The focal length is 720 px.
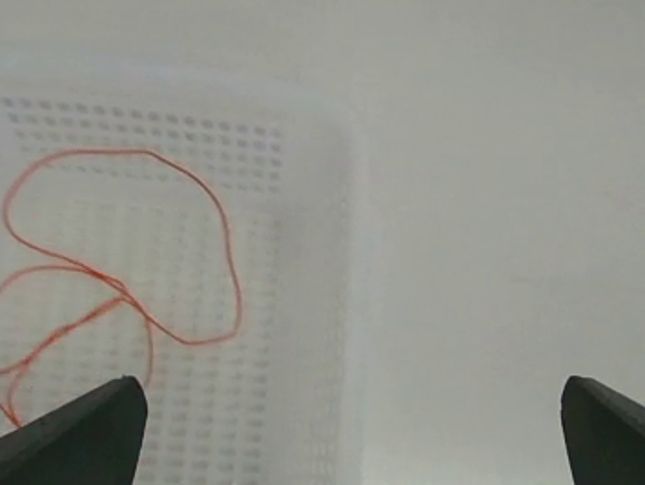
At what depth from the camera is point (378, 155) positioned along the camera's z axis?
522mm

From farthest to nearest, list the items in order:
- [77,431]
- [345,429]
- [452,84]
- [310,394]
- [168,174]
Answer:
[452,84]
[168,174]
[310,394]
[345,429]
[77,431]

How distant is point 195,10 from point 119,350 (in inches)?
10.10

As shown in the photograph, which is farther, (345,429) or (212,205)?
(212,205)

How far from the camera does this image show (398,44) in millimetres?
553

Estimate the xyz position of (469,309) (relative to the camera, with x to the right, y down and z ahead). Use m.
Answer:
(0.102, 0.046, 0.491)

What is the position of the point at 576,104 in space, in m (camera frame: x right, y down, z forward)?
(0.195, -0.105, 0.550)

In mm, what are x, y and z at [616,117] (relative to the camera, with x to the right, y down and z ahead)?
(227, -96, 550)

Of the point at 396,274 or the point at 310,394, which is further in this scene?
the point at 396,274

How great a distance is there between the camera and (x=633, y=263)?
512 millimetres

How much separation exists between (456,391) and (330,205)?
0.504 ft

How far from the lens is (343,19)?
555mm

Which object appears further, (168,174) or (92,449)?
(168,174)

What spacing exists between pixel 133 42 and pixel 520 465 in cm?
40.0

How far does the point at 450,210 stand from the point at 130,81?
23.2 cm

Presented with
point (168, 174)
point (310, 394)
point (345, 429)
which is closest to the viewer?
point (345, 429)

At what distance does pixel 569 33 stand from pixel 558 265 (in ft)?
0.631

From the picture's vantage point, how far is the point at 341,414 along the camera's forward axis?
0.358 m

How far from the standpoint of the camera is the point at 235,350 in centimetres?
46.5

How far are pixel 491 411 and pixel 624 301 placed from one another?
0.130m

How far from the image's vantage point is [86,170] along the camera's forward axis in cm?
48.5

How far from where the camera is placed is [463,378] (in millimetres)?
475

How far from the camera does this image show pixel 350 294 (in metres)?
0.380
